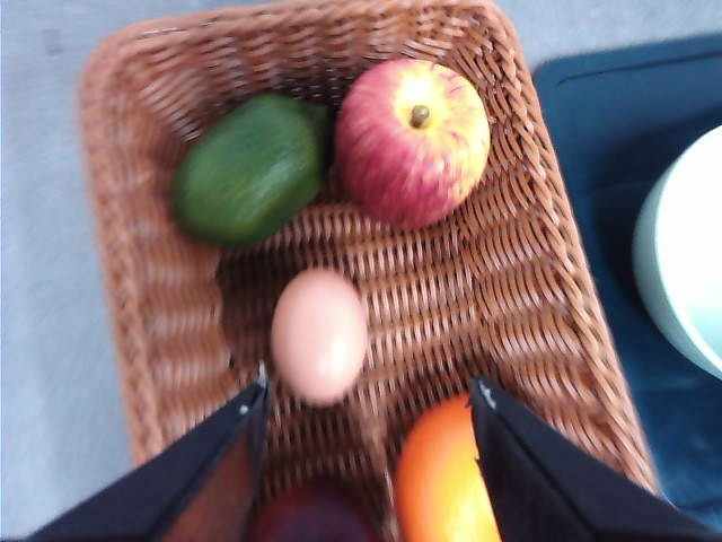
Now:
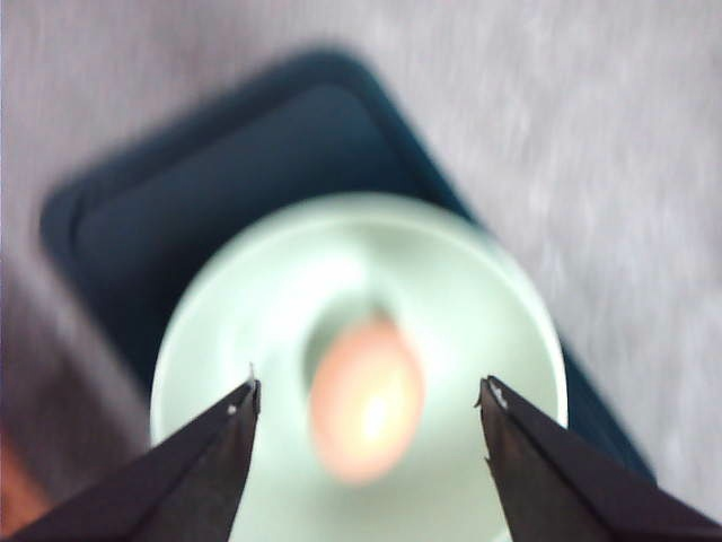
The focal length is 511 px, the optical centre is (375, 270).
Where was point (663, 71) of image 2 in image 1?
out of view
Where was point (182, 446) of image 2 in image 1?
on the gripper
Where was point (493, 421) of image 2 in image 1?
on the gripper
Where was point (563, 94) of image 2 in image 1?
out of view
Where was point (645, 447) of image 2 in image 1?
out of view
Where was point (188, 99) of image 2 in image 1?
[646, 45]
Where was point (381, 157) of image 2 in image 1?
out of view
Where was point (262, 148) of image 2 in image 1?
[689, 94]
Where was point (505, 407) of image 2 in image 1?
on the gripper
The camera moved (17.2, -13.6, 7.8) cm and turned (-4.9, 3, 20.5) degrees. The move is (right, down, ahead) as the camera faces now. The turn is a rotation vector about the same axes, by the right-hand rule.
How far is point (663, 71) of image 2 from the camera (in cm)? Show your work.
In image 1: out of view, so can't triangulate
Depth by eye ≈ 26.2 cm
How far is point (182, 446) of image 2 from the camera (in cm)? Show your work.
In image 1: it moves with the camera, so can't triangulate
Depth by eye ≈ 9.3 cm
